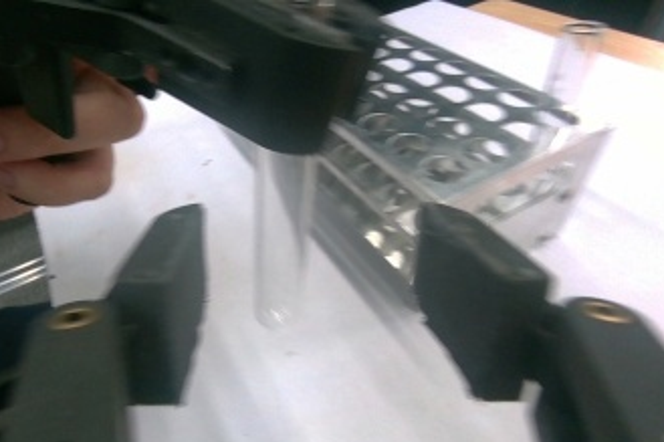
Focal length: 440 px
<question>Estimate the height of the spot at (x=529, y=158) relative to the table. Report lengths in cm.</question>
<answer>around 7.3 cm</answer>
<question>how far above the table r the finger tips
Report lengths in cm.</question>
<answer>around 10.9 cm</answer>
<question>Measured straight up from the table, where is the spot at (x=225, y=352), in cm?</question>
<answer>around 0.0 cm</answer>
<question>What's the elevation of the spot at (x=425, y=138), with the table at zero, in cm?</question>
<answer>around 7.3 cm</answer>
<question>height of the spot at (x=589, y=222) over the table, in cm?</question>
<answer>around 0.0 cm</answer>
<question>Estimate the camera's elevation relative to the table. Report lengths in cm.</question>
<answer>around 19.4 cm</answer>
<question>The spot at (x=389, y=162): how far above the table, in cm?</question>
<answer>around 7.3 cm</answer>
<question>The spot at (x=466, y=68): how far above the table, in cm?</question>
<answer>around 7.3 cm</answer>
